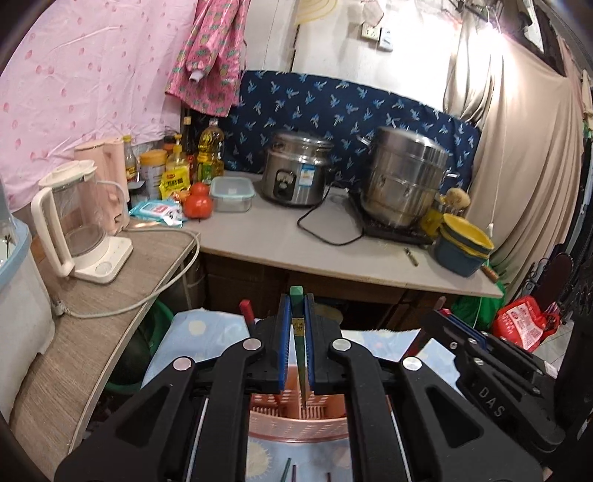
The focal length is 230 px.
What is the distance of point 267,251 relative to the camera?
0.579m

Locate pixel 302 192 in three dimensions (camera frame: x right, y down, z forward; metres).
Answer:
(0.020, -0.166, 0.781)

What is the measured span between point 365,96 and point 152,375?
1.136m

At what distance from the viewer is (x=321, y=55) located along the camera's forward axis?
0.812 m

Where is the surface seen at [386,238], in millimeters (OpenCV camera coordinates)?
(305, -9, 737)

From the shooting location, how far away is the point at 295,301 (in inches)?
4.68

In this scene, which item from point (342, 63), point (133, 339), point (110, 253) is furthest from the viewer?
point (342, 63)

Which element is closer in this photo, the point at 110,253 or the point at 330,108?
the point at 110,253

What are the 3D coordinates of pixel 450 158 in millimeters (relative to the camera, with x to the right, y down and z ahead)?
(732, -390, 854)

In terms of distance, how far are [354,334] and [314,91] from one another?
916 mm

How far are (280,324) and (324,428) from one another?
19.2 cm

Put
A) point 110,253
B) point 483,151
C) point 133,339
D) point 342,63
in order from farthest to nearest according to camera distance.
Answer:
point 342,63 > point 483,151 > point 133,339 > point 110,253

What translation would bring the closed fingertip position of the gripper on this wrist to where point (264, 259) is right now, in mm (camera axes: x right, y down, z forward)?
(-80, 10, 421)

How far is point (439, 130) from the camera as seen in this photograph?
2.713ft

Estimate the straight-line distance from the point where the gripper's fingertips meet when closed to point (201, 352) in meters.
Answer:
0.296

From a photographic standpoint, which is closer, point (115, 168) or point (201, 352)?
point (201, 352)

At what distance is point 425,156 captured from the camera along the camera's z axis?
57.6 centimetres

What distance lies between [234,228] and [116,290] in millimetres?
375

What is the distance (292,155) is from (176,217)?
0.414m

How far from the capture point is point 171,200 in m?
0.635

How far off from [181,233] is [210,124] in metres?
0.455

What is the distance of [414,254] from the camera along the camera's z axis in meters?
0.704

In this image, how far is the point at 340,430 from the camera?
200 mm

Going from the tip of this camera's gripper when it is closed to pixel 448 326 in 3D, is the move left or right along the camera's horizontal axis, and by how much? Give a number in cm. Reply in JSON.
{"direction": "right", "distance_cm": 10.7}

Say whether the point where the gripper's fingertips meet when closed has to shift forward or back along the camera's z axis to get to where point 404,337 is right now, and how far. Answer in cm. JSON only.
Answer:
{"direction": "forward", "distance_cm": 31.0}

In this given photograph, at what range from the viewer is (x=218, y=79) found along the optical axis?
71.6cm

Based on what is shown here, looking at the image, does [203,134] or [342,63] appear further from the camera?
[342,63]
